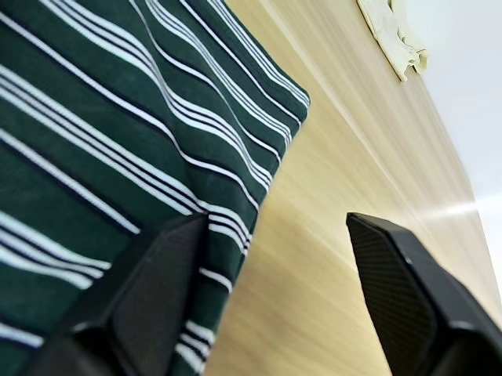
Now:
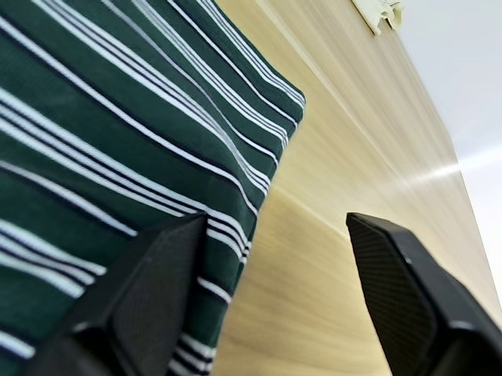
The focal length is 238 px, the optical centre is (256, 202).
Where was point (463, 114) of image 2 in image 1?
[488, 157]
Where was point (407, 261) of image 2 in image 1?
on the gripper
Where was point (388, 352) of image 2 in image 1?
on the gripper
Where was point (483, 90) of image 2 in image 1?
out of view
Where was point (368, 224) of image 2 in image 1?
on the gripper
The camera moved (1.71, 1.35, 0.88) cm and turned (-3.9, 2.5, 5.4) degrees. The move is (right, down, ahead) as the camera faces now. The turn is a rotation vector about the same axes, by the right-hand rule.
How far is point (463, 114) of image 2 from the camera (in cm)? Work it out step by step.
In image 1: (488, 157)
Lens distortion: small
Corrected for the turn = (488, 157) rotated by (3.9, -2.5, -5.4) degrees = (467, 121)
Shift in y = 121 - 114 = 7 px, too small to triangulate
Estimated depth ~ 54.3 cm
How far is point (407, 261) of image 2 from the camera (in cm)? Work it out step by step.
In image 1: it moves with the camera, so can't triangulate
Estimated depth ~ 6.0 cm
